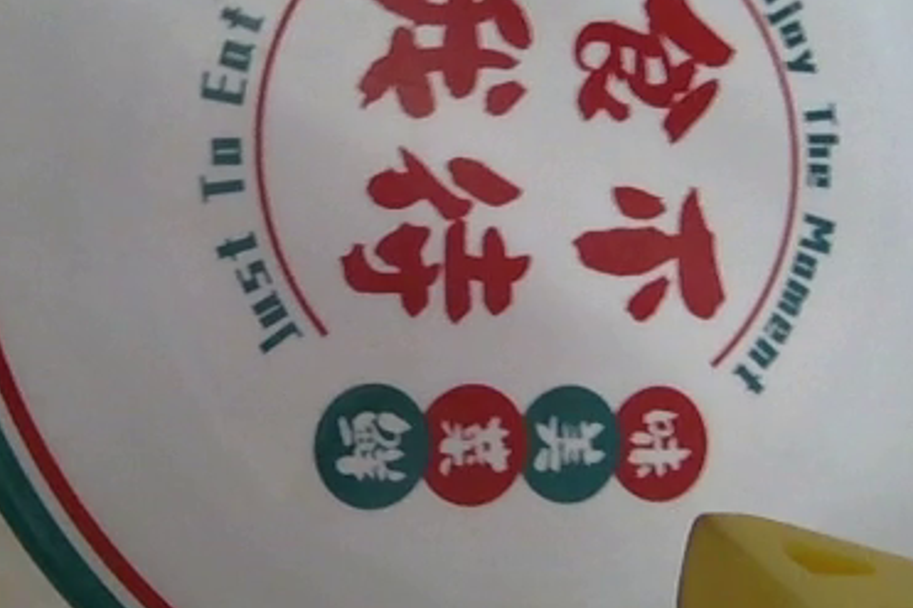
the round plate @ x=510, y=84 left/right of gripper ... right
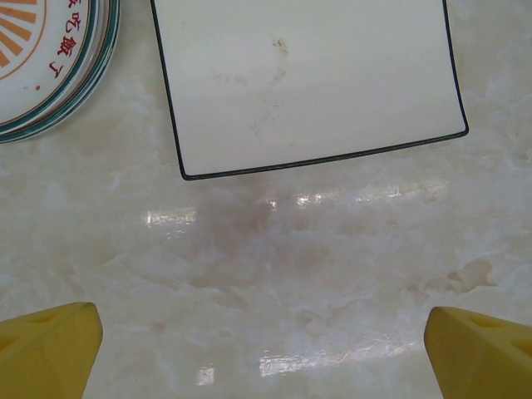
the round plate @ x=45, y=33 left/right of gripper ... left
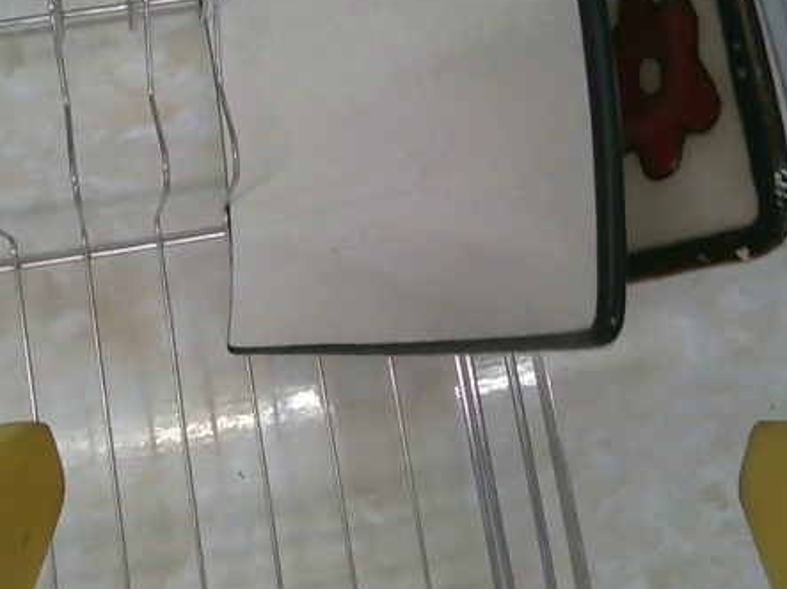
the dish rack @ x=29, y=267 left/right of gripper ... left
